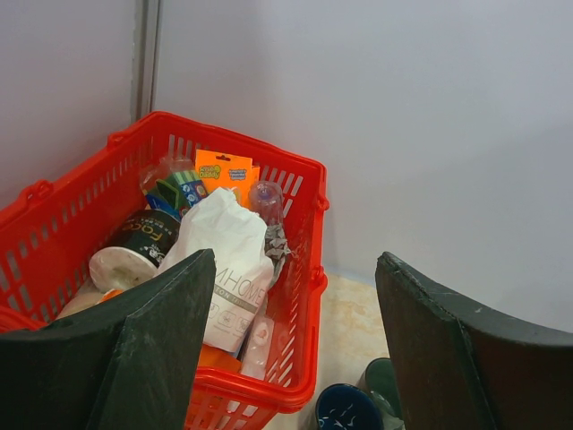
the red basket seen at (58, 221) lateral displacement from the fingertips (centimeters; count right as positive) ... -26.6
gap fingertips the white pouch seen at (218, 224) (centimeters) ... 27.3
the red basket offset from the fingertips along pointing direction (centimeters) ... 16.3
